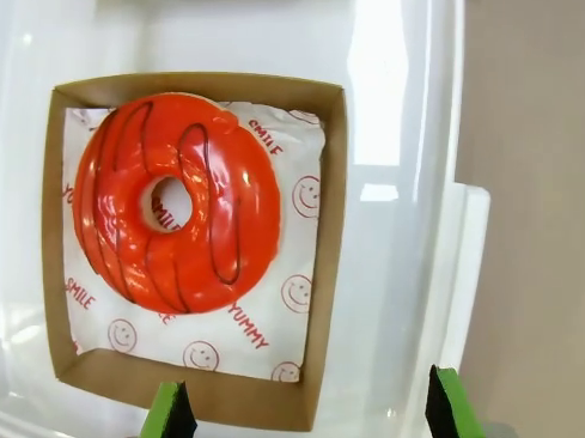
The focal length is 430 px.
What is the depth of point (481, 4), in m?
0.164
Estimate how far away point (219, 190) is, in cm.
15.8
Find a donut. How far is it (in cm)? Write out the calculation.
Location: (199, 267)
Edges: (177, 93), (177, 312)
Size in pixels = 312 - 93 = 219 px
True size: about 8.8 cm
Depth = focal length * true size / size in pixels = 430 * 8.8 / 219 = 17.3 cm
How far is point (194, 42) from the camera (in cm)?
18.6
